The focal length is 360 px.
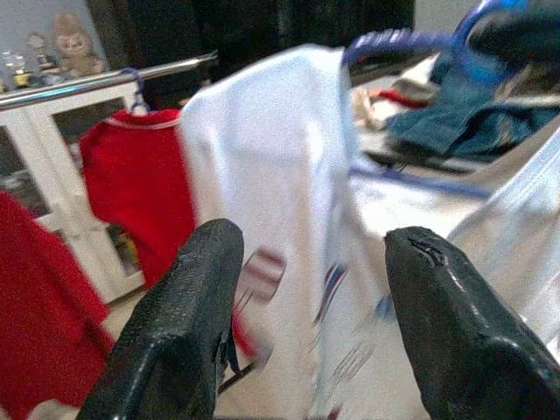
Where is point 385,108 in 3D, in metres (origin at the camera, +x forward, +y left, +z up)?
(0.766, -0.221, 0.226)

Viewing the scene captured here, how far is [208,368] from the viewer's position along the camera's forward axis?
6.5 cm

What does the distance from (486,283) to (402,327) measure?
2.6cm

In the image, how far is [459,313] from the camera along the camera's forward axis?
0.209ft

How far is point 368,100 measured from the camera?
0.771 meters

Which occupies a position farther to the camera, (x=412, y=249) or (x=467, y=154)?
(x=467, y=154)

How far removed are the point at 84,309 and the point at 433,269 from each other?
72.2 cm

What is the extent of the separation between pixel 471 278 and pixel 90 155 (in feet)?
2.893

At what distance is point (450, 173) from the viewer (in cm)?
56.7

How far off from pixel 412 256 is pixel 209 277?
4.5 cm

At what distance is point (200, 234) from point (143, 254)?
88.1cm

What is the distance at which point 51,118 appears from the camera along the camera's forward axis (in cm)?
108.0

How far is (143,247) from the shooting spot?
2.896 ft

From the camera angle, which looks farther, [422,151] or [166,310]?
[422,151]

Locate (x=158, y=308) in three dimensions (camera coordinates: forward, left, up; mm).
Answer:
(63, 22, -17)

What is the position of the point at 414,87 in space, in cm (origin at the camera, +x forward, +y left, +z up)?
(72.1, -26.7, 25.4)

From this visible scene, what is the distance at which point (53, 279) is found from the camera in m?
0.622

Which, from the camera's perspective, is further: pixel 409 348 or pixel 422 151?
pixel 422 151

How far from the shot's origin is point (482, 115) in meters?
0.566

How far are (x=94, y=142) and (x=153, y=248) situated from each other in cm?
28.0

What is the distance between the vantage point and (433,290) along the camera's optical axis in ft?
0.232
